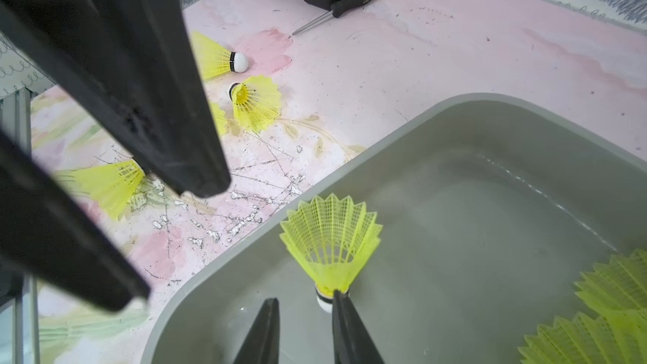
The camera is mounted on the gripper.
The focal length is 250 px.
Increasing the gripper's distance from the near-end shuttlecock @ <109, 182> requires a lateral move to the right.
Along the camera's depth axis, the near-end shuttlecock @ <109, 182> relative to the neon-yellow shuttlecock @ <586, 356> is farther.
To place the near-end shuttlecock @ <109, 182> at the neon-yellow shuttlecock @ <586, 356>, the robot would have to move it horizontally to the right in the image.
